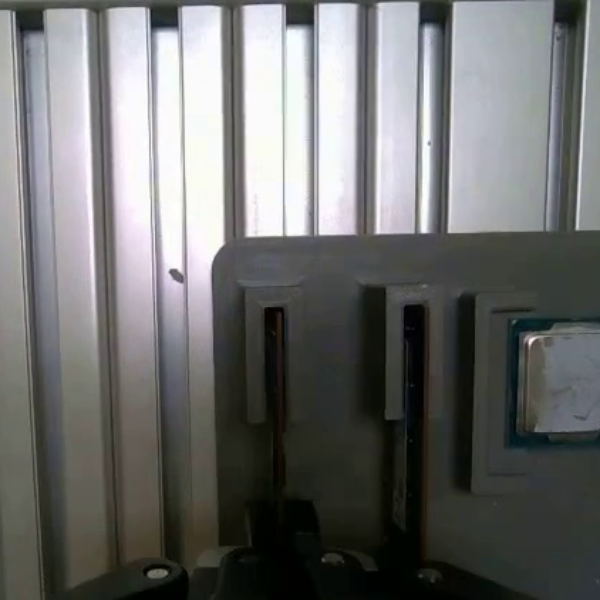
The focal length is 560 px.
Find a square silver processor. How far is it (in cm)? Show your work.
Position in the image: (576, 366)
Edges: (573, 439), (577, 324)
Apparent size = sqrt((577 - 573)^2 + (439 - 324)^2) = 115 px
Physical size ≈ 3.3 cm
Depth = focal length * physical size / apparent size = 560 * 3.3 / 115 = 16.1 cm
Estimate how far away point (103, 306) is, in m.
0.17
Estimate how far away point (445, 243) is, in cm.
16.2
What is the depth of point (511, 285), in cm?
16.2
